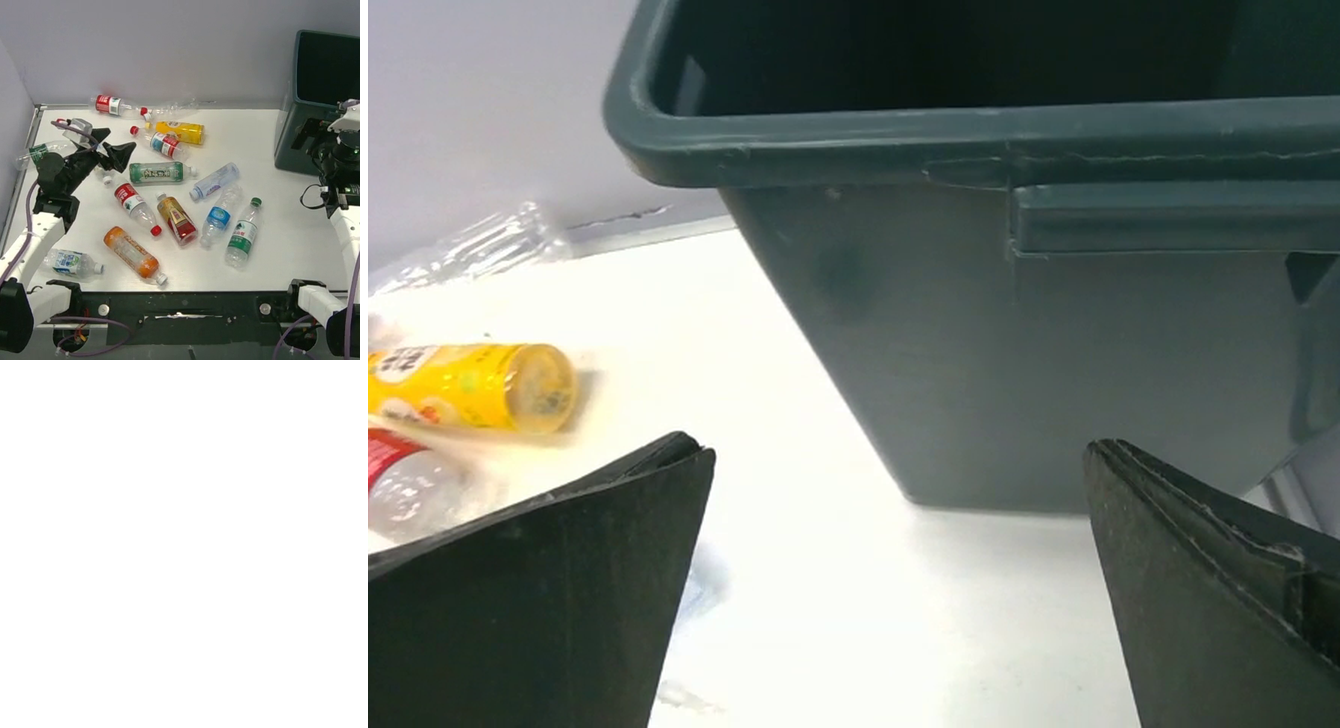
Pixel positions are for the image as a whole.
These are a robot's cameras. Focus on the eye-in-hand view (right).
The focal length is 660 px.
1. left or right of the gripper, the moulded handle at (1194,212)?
Right
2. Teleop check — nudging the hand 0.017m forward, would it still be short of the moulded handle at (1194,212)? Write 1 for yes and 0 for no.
1
